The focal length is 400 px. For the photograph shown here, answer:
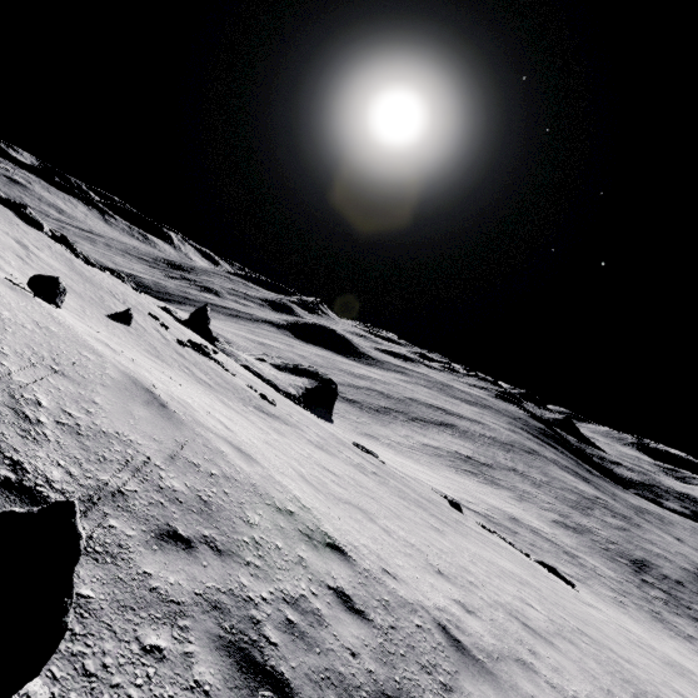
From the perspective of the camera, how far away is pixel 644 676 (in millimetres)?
10541

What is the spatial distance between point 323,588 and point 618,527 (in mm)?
66447

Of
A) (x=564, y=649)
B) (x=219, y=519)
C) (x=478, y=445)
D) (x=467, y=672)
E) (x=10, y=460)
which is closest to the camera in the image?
(x=10, y=460)

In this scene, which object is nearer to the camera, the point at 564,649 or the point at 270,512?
the point at 270,512

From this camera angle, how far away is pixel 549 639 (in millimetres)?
9100

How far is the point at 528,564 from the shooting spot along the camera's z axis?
17105 mm

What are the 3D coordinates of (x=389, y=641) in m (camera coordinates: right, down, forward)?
(0.48, 3.54, 4.76)

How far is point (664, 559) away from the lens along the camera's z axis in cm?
4940

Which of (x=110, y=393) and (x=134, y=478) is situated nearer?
(x=134, y=478)

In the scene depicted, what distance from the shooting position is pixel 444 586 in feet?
27.1

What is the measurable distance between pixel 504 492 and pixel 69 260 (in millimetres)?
50337

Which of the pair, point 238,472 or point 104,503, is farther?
point 238,472

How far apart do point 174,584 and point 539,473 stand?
78.1 meters

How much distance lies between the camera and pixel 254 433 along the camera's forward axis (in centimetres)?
938

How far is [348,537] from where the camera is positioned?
688 centimetres

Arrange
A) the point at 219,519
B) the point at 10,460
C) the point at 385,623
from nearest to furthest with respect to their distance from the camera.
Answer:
the point at 10,460 → the point at 219,519 → the point at 385,623

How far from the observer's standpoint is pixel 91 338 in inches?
244

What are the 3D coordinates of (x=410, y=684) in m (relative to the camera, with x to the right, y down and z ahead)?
(0.67, 3.70, 4.32)

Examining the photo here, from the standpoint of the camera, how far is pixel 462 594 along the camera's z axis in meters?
8.40

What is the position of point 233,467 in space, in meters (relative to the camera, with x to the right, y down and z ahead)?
(-1.70, 1.75, 5.75)

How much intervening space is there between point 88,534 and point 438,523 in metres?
13.2

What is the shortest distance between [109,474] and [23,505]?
38.4 inches

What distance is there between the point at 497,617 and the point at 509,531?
24.3 m
